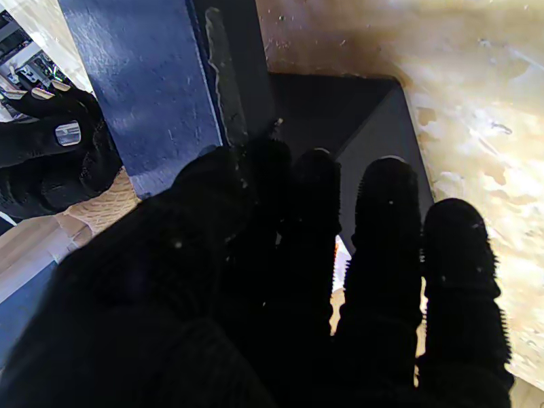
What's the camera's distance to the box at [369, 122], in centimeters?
17.8cm or so.

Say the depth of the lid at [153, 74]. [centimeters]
That's 14.3cm.

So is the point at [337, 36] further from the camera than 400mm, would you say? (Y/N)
N

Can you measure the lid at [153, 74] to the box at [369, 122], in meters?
0.100m or so.

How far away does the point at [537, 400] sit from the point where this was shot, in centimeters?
Depth: 39.6cm.

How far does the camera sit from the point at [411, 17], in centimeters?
16.0cm.

